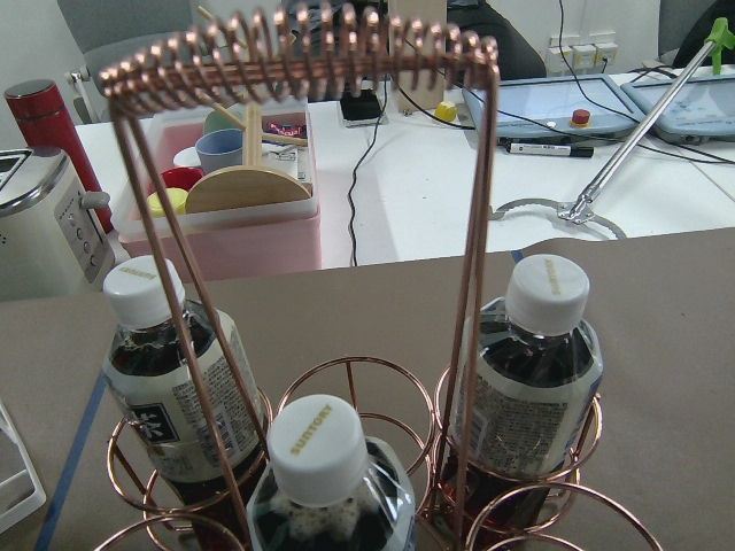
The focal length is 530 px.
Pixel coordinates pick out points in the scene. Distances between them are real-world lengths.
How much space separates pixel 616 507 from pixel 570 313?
0.10 meters

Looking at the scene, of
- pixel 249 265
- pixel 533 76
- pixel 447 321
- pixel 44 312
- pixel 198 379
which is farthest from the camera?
pixel 533 76

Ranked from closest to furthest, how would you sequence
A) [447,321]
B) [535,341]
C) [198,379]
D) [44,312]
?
[198,379], [535,341], [447,321], [44,312]

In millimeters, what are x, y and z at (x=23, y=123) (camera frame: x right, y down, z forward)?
(-441, -199, 680)

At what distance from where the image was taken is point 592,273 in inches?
20.89

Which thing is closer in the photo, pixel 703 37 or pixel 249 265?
pixel 249 265

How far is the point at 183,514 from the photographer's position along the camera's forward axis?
0.25m

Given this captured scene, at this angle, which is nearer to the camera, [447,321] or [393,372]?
[393,372]

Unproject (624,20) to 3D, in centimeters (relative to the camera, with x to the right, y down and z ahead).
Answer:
(112.1, -113.2, 232.9)

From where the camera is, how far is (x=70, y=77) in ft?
6.31

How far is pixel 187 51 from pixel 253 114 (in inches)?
25.27

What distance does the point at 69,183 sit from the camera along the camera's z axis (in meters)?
0.62

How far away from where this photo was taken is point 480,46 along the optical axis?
0.12 m

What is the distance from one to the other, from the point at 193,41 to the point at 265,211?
0.51 meters

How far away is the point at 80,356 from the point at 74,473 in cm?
12.5

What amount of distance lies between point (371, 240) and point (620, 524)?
0.50 metres

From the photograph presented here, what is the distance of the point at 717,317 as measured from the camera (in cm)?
47.7

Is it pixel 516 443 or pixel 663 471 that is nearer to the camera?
pixel 516 443

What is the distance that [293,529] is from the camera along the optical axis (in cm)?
17.4

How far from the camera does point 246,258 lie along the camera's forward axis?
0.66 m

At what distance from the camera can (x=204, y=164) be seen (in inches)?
28.74

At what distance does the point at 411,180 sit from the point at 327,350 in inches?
18.89

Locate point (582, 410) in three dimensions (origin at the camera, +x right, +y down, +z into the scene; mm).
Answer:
(94, 58, 234)
